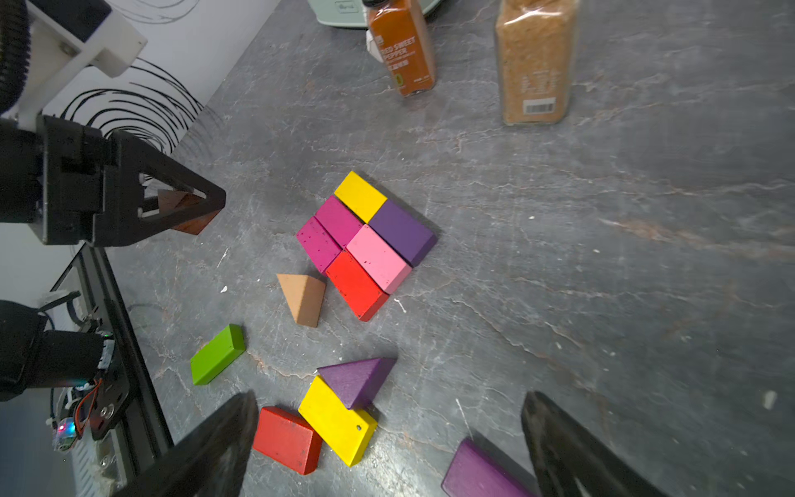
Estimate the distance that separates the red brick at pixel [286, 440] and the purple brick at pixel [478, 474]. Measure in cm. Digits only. 14.9
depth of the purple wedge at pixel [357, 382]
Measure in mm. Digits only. 199
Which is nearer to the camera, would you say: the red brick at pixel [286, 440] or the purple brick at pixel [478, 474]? purple brick
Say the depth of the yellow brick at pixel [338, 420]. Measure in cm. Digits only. 21.0
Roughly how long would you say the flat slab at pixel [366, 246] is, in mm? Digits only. 62
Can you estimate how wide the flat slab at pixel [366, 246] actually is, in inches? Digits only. 1.2
